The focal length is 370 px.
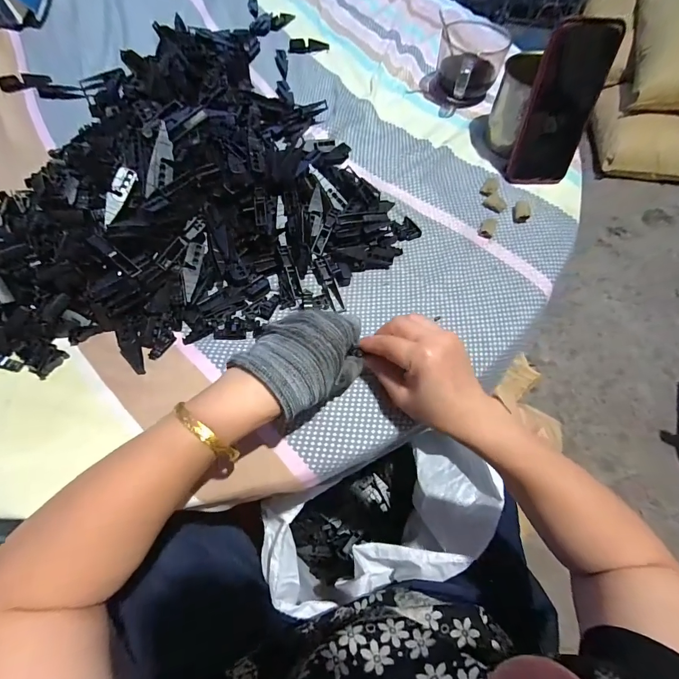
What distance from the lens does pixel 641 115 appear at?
69.53 inches

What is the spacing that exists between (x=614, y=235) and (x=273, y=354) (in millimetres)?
1934

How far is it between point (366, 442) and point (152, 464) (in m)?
0.168

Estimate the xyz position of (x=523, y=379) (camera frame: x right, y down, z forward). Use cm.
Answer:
(50.7, 11.2, 100.7)

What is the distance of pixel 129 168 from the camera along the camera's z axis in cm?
37.7

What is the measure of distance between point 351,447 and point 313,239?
0.220 meters

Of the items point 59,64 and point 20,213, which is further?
point 59,64

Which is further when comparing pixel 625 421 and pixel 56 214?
pixel 625 421

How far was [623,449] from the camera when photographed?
1.133 m

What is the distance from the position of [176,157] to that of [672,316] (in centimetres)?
174.7

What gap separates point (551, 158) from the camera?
0.472m

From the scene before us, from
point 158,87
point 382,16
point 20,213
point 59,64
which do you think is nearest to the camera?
point 20,213

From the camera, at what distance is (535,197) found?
1.545 ft

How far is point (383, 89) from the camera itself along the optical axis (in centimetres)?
57.7

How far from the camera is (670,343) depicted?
140.5 centimetres

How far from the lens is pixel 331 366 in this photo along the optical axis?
0.885 feet

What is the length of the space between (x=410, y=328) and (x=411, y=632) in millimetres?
252

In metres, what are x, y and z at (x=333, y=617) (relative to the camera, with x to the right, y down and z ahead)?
(-0.007, 0.292, 0.375)

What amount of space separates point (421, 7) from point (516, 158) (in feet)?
1.559

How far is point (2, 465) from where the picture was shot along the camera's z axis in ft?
0.980

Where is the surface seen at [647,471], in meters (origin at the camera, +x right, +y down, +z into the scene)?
(0.925, 0.400, 1.089)

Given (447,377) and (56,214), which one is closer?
(447,377)

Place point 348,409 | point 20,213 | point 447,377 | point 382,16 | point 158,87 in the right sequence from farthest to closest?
1. point 382,16
2. point 158,87
3. point 20,213
4. point 348,409
5. point 447,377
